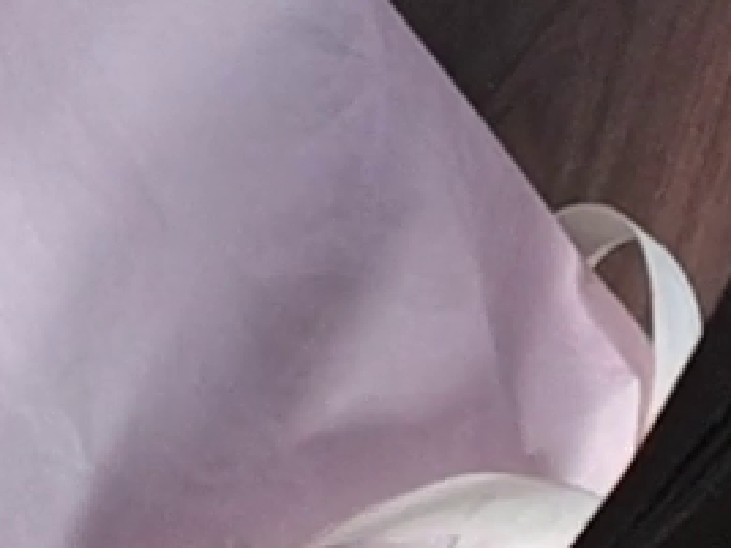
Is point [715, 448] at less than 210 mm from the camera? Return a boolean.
true
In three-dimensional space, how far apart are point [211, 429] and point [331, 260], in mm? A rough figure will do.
43 mm
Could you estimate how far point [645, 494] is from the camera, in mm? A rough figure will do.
93 mm
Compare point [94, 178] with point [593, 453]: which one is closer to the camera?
point [94, 178]
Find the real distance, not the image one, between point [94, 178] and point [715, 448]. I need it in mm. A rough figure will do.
105 mm
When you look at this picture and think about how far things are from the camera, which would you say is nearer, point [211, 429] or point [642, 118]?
point [211, 429]
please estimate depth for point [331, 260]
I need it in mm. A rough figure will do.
174 mm
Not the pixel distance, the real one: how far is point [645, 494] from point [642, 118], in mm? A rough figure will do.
211 mm
